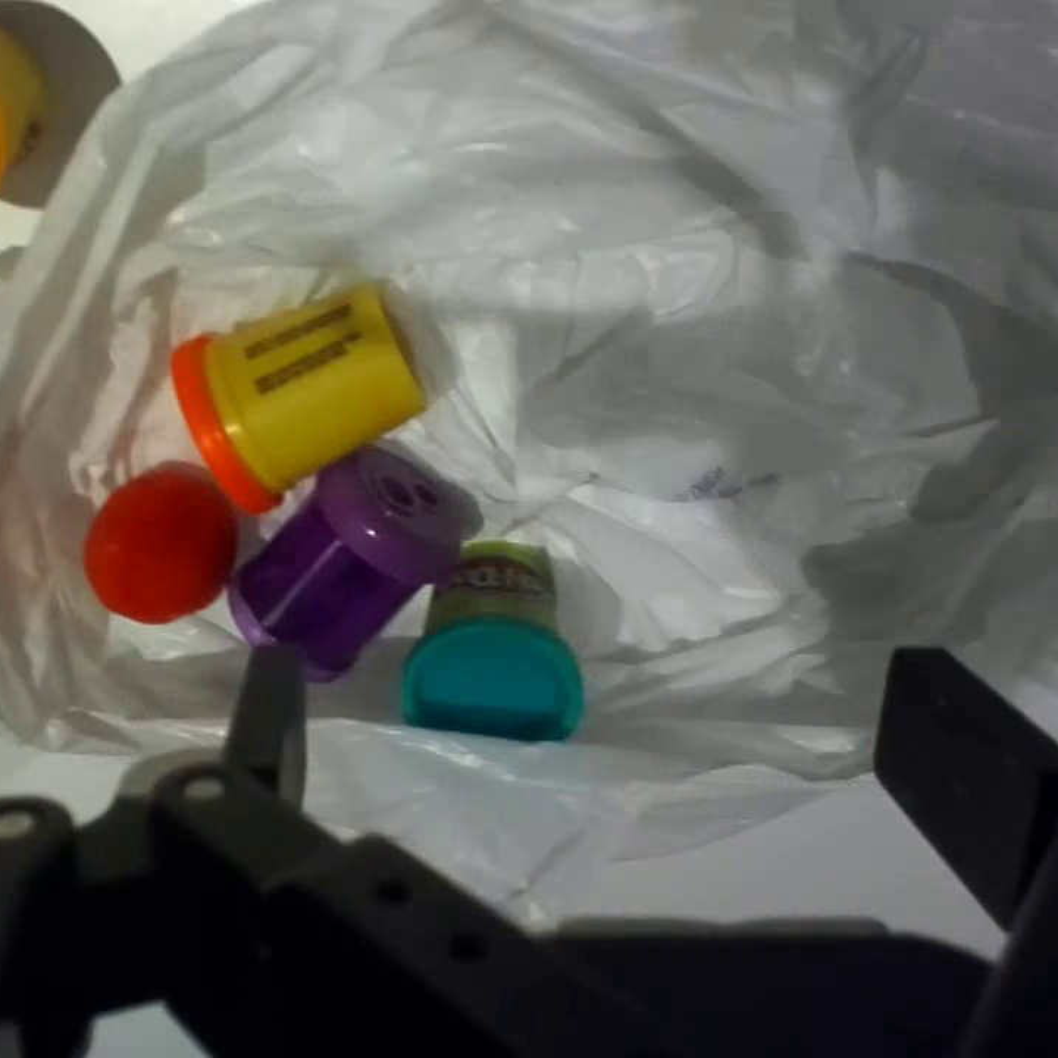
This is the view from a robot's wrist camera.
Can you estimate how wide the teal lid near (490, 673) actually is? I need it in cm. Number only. 4.8
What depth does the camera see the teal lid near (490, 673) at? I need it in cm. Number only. 29.5
